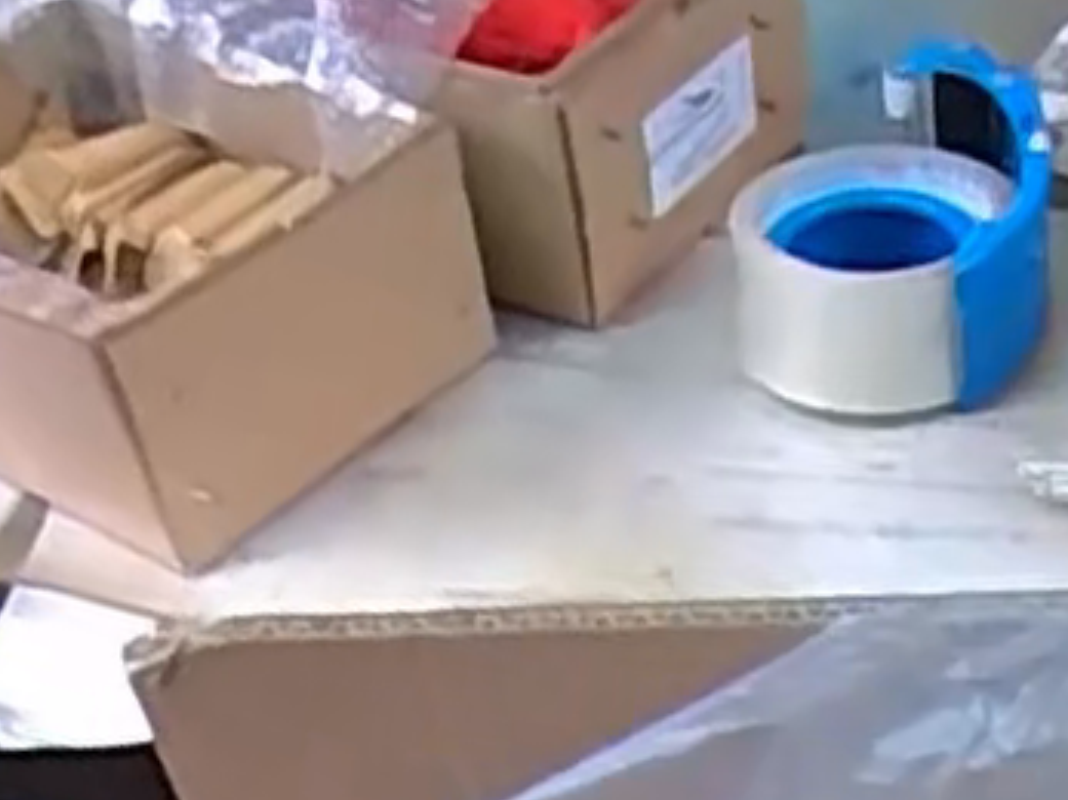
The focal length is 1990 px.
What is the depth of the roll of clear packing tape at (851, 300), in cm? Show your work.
Endpoints: (730, 208), (1007, 208)
True size ≈ 9.3 cm
Apparent size = 1007 - 730 = 277 px
Depth = focal length * true size / apparent size = 1990 * 9.3 / 277 = 66.8 cm
